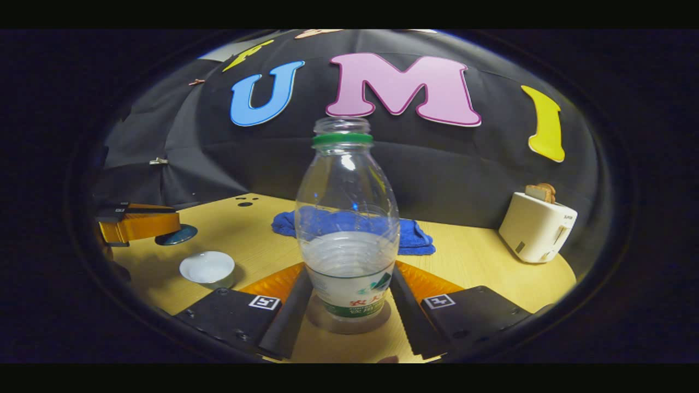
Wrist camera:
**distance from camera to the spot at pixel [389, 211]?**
10 centimetres

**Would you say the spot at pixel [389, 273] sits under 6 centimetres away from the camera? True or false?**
false

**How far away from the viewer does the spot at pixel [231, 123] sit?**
47 centimetres

